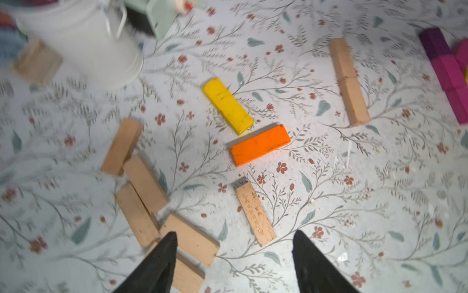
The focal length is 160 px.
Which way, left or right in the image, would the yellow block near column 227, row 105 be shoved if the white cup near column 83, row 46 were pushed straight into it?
Right
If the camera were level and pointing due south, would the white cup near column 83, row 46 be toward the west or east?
East
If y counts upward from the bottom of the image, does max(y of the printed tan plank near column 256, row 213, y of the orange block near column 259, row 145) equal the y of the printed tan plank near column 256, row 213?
No
